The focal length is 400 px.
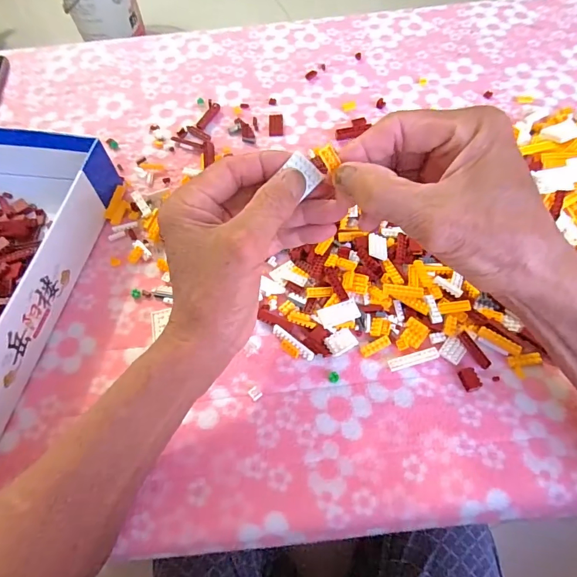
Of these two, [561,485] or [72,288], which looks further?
[72,288]

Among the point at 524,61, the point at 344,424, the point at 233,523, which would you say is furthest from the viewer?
the point at 524,61

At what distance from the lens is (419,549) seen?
0.439 meters

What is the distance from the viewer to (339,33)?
54.2cm

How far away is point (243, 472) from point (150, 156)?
0.345m

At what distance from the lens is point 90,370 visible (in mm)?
320

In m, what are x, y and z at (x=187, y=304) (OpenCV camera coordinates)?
(-0.057, 0.009, 0.225)

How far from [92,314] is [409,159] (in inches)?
11.10

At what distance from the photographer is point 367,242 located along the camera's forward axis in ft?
1.133

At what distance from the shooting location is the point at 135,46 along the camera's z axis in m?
0.552

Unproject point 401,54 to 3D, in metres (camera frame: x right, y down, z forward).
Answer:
(0.147, -0.303, 0.513)

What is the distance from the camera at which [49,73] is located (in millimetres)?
529

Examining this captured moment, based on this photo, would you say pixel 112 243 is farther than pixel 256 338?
Yes

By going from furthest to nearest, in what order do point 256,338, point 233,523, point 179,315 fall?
point 256,338 > point 233,523 > point 179,315

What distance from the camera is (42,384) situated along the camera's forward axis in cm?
31.0

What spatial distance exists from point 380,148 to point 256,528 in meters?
0.250

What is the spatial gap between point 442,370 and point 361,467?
0.097 m

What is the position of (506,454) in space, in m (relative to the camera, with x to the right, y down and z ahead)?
(0.149, 0.114, 0.271)

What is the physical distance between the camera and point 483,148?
0.649 ft

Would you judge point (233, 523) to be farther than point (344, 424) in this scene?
No

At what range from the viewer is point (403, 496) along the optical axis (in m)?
0.261

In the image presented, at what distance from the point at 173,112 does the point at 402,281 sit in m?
0.345

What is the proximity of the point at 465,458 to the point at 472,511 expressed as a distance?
0.105 ft
